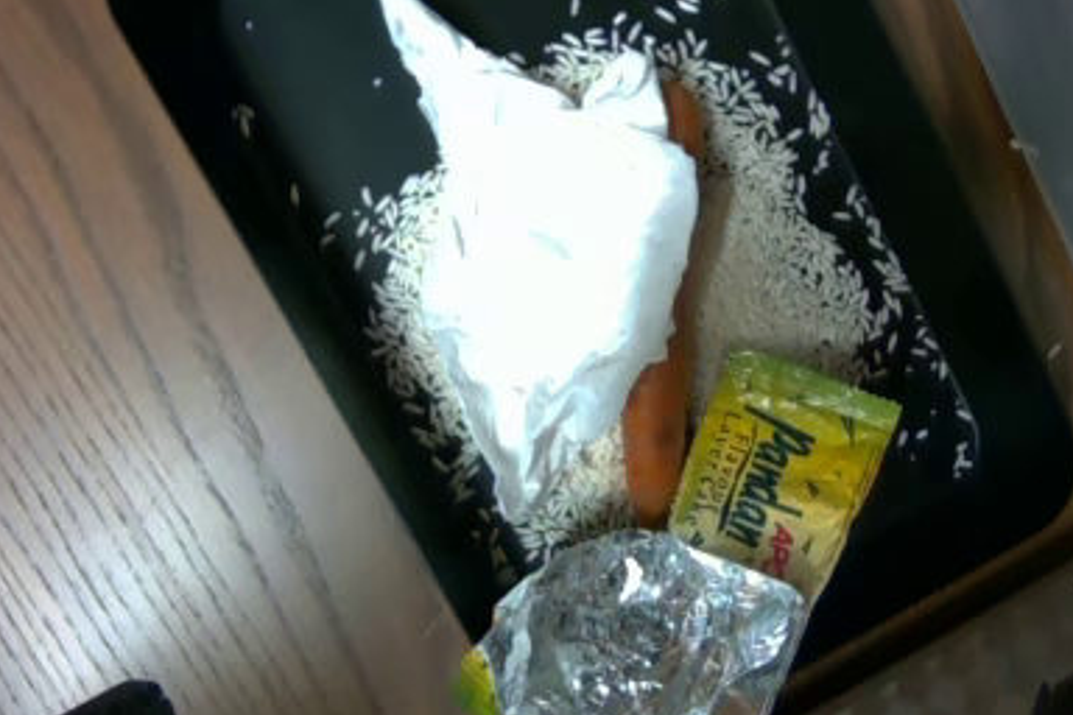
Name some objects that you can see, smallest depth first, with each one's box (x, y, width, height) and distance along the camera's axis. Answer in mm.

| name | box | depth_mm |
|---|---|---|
| yellow snack wrapper | [671, 352, 229, 251] | 274 |
| orange carrot | [623, 81, 81, 447] | 274 |

